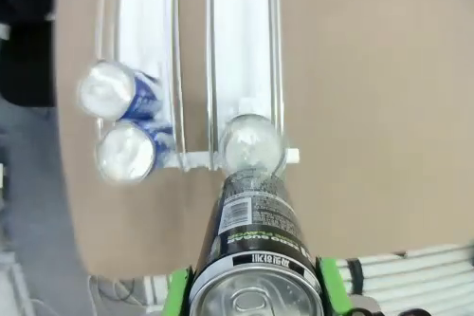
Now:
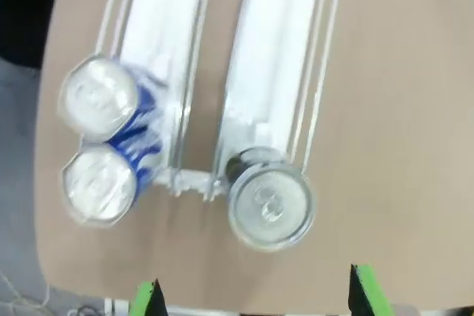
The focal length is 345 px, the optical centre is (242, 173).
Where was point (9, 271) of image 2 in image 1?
[55, 304]
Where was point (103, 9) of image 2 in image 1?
[98, 35]
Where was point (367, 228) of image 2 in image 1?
[358, 172]
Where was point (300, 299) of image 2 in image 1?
[314, 248]
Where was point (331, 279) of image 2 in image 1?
[337, 224]
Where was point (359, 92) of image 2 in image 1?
[323, 56]
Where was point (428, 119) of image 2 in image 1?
[392, 66]
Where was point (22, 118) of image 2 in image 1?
[43, 156]
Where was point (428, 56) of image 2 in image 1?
[378, 12]
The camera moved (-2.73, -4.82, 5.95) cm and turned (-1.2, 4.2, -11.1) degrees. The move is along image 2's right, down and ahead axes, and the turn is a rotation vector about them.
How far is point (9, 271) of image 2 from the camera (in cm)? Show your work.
Same point in image 1: (55, 304)
Lens distortion: too large to triangulate
Depth by eye: about 128.1 cm
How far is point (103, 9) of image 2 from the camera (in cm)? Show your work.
Same point in image 1: (98, 35)
Lens distortion: too large to triangulate
Depth by eye: about 31.3 cm
